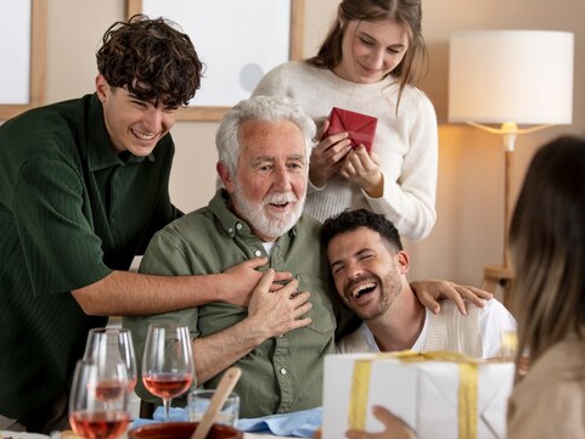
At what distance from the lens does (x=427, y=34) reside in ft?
16.0

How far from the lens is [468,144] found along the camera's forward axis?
16.5ft

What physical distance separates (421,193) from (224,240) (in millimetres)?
805

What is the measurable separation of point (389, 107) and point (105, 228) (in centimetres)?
98

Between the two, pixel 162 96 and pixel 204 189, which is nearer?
pixel 162 96

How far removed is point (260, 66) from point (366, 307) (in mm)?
2022

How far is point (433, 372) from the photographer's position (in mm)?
1683

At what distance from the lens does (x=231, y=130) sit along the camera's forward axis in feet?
8.91

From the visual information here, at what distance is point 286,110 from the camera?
2.70 meters

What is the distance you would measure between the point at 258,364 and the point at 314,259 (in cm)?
31

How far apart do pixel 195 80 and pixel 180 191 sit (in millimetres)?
1882

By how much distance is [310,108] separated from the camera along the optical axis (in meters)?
3.16

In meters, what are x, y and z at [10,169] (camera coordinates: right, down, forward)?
(-0.63, -0.11, 2.46)

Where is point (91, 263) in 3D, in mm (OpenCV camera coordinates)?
(-431, 94, 2384)

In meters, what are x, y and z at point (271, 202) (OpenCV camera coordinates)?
(-0.05, -0.04, 2.64)

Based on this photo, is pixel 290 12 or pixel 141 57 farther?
pixel 290 12

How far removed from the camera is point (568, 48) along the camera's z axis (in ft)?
15.5

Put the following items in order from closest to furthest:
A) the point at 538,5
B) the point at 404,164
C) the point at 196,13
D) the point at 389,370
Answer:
the point at 389,370
the point at 404,164
the point at 196,13
the point at 538,5

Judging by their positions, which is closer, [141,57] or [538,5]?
[141,57]

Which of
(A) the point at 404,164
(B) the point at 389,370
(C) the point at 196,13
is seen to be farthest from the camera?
(C) the point at 196,13

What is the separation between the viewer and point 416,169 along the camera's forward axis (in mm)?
3269

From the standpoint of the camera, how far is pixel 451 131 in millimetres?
5010

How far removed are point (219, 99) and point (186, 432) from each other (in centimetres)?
279
